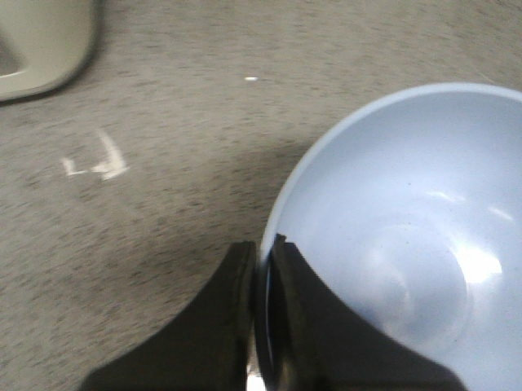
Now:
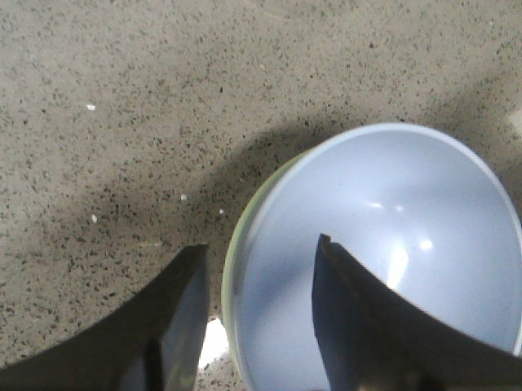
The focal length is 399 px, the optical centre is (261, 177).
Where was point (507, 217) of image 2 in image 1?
out of view
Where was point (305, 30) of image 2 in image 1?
out of view
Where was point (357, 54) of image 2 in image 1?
out of view
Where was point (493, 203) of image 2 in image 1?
out of view
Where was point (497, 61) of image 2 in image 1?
out of view
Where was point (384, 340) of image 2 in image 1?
on the gripper
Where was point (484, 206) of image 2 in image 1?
out of view
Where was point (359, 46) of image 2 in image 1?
out of view
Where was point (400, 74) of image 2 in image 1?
out of view
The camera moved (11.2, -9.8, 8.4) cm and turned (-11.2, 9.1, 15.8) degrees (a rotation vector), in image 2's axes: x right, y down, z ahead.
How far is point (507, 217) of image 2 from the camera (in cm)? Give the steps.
Match in image 1: out of view, so can't triangulate
Depth by eye ≈ 17.5 cm
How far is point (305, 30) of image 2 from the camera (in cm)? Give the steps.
Match in image 1: out of view, so can't triangulate
Depth by eye ≈ 24.2 cm
